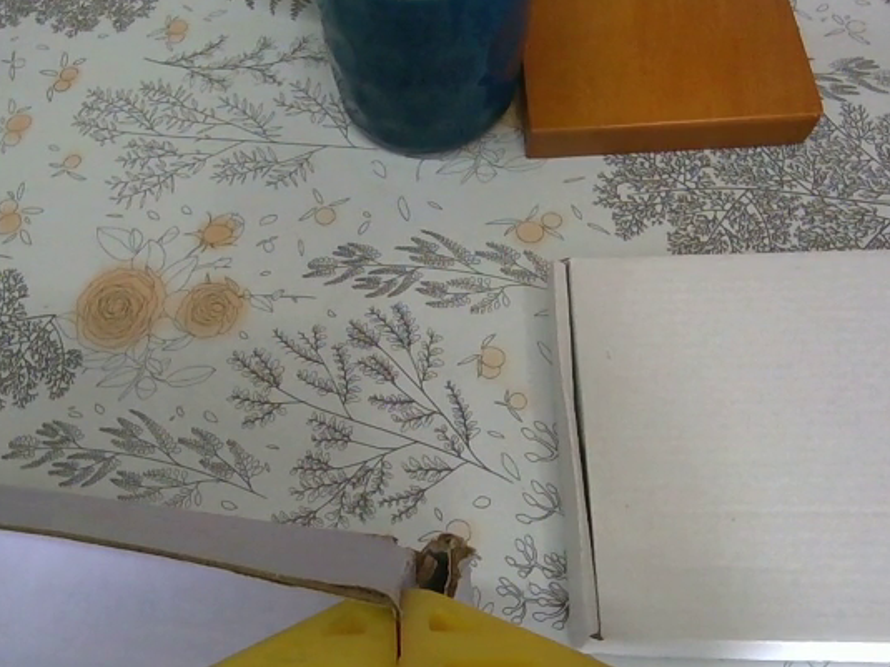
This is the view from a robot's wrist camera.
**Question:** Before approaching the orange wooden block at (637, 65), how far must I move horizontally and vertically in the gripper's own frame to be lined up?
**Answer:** 0.110 meters to the right, 0.077 meters up

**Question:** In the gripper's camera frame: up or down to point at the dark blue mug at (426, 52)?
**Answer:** Up

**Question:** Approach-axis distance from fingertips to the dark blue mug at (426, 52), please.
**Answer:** 0.194 meters

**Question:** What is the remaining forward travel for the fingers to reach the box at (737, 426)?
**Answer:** 0.111 meters

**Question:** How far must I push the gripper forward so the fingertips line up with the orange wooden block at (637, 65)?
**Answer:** 0.243 meters

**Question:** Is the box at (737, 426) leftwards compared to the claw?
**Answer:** No

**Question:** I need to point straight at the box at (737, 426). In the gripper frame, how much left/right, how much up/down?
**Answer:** 0.112 meters to the right, 0.030 meters down

